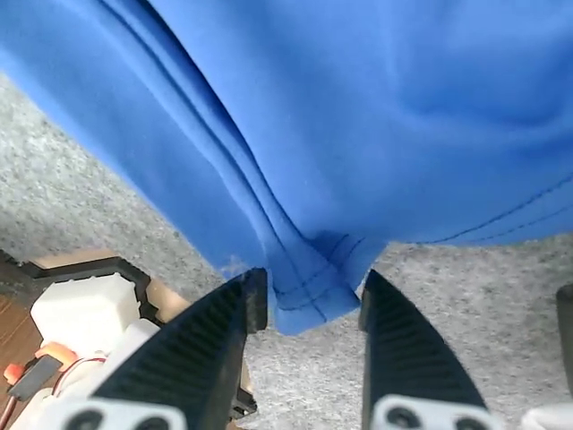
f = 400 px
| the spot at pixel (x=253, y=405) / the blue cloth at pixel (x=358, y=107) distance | 19.6 centimeters |
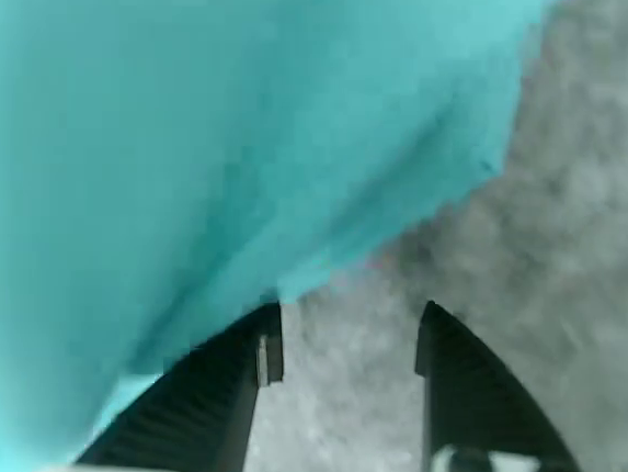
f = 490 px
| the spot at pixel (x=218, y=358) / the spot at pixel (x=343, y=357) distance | 4.0 centimeters |
